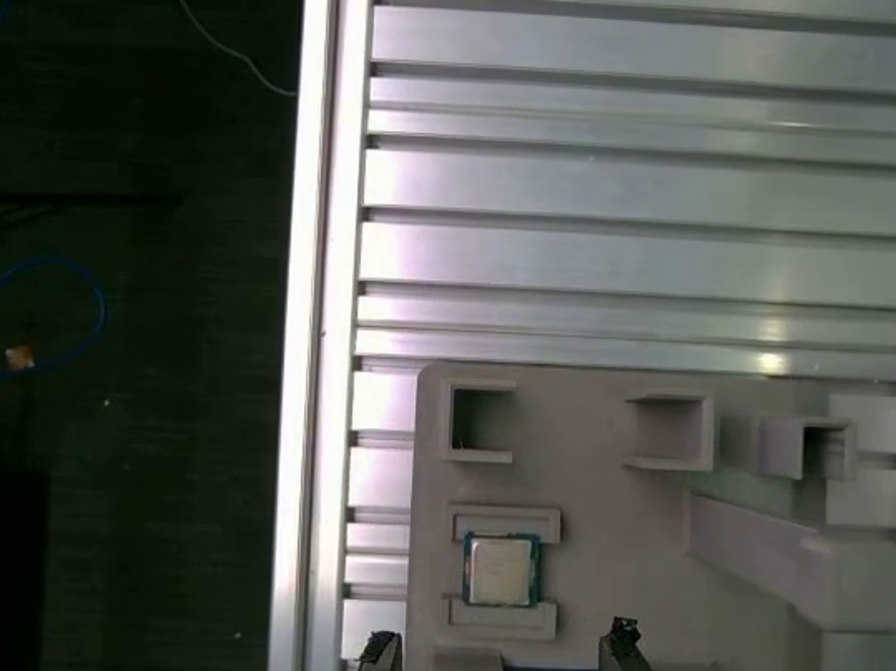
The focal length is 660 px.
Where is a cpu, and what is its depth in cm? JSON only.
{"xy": [499, 568], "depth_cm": 32.7}
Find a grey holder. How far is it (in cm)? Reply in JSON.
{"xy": [599, 507], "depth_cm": 34.3}
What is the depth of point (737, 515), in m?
0.284
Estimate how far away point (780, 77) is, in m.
0.357
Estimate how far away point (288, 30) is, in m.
1.218
